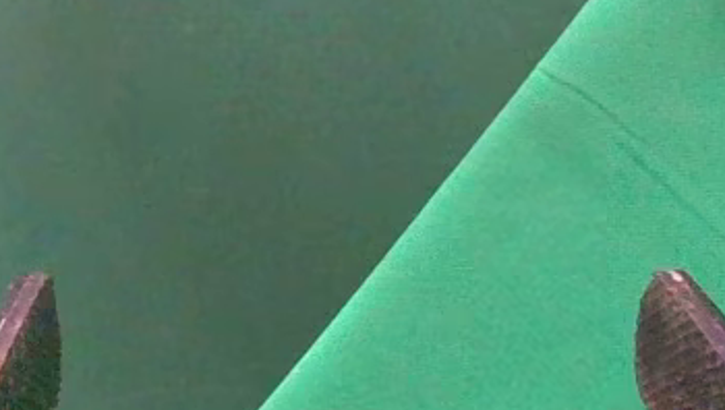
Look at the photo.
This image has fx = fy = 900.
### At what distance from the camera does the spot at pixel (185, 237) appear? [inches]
approx. 18.6 inches

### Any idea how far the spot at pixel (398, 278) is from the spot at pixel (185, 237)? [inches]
approx. 5.8 inches

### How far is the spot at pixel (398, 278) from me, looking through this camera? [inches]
approx. 14.7 inches

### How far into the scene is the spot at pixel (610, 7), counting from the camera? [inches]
approx. 12.7 inches

